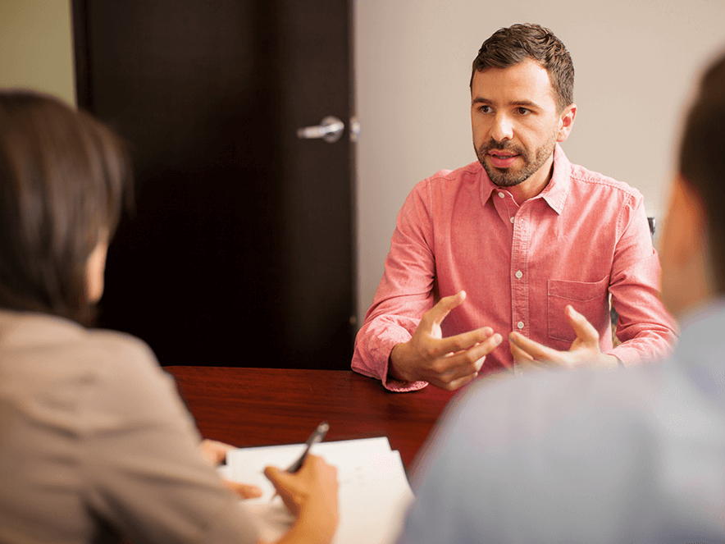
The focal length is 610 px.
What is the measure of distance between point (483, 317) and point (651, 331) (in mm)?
409

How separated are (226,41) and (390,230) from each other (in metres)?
1.01

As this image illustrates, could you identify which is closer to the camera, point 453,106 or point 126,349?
point 126,349

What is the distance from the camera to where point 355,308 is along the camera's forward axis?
231 centimetres

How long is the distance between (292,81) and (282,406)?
1466 mm

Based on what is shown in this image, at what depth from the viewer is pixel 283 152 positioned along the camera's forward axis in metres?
2.20

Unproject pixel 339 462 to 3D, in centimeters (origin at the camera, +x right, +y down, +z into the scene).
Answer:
(-3, 26, 82)

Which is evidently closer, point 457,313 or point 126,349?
point 126,349

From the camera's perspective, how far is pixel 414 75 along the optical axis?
2563mm

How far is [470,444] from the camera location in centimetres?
39

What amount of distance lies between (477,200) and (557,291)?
1.01 feet

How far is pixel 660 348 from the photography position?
119cm

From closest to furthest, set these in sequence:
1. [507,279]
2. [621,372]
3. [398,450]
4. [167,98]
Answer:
[621,372] → [398,450] → [507,279] → [167,98]

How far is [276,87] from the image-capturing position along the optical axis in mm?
2181

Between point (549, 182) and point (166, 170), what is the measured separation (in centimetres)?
146

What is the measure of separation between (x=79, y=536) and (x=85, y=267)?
0.24 meters

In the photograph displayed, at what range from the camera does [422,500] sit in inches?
16.5

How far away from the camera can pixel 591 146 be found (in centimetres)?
251

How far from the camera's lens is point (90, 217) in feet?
1.83

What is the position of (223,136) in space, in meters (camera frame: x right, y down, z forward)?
(-0.52, -0.50, 2.25)

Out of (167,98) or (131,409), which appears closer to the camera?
(131,409)

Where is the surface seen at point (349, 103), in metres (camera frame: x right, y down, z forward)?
(-0.04, -0.58, 2.10)

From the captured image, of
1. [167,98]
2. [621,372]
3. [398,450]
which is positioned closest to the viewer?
[621,372]
